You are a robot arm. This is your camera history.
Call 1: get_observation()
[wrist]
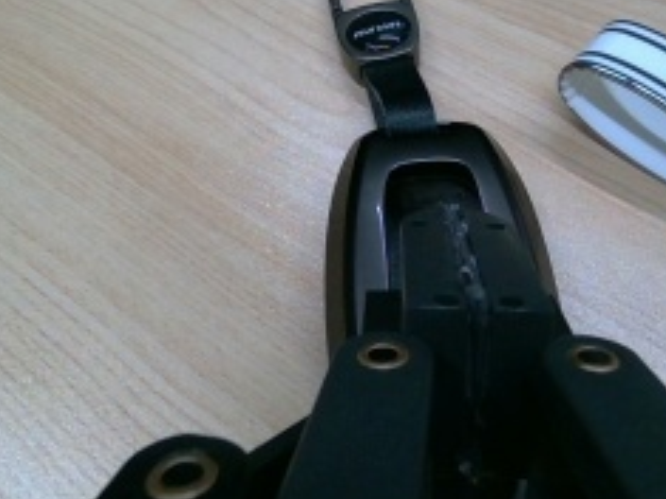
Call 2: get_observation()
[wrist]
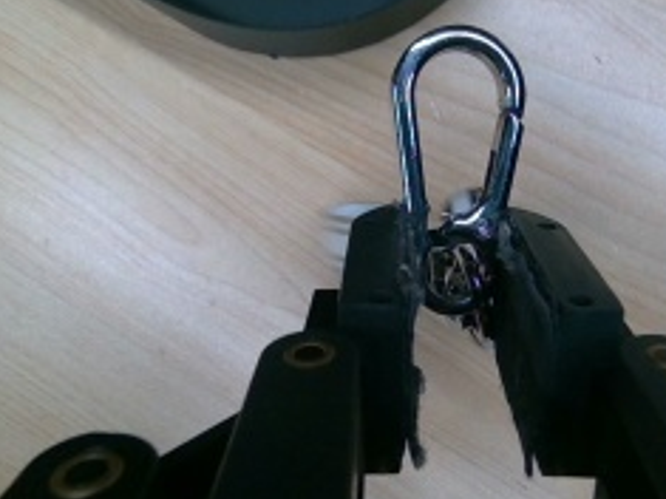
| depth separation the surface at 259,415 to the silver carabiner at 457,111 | 14cm |
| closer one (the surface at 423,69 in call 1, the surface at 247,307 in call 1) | The surface at 247,307 in call 1 |
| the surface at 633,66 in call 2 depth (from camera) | 19cm |
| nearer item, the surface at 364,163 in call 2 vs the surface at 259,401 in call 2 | The surface at 259,401 in call 2 |
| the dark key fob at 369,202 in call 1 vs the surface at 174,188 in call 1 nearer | The dark key fob at 369,202 in call 1 |
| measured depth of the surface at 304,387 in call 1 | 12cm |
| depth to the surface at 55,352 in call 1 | 13cm |
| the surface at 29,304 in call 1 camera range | 13cm |
